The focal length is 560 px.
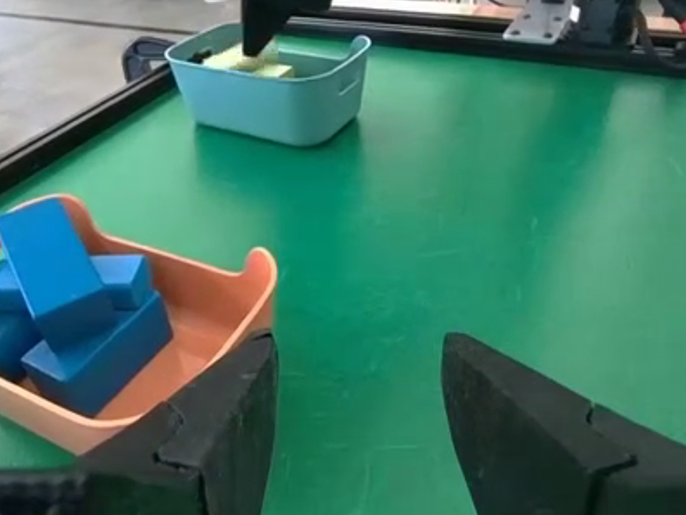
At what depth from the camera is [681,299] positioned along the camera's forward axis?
293mm

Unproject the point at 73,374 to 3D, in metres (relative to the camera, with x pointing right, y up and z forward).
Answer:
(-0.114, -0.049, 0.228)

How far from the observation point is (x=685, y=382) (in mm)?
254

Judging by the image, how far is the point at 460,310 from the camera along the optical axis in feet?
0.960

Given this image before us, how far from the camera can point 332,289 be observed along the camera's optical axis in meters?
0.309

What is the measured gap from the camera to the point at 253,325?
221 mm

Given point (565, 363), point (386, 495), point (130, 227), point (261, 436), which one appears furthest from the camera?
point (130, 227)

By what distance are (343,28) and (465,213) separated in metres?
0.348

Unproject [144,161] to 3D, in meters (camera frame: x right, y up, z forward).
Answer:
(-0.156, 0.075, 0.429)

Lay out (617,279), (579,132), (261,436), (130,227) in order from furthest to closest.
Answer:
(579,132), (130,227), (617,279), (261,436)

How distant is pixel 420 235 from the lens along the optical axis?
1.123 feet

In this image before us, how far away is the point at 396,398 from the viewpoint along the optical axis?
0.826 ft

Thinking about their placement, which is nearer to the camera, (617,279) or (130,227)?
(617,279)

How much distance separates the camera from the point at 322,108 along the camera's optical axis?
41.5cm

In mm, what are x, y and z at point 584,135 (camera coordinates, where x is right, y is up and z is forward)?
(181, 92, 432)

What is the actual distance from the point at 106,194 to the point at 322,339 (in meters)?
0.215

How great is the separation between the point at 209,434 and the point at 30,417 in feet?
0.600

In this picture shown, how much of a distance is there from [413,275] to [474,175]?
116 millimetres

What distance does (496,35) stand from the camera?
0.565m

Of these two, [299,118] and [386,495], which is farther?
[299,118]

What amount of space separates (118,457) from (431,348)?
0.226 m

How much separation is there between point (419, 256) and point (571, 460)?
0.868ft

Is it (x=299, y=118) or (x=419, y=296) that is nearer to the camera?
(x=419, y=296)
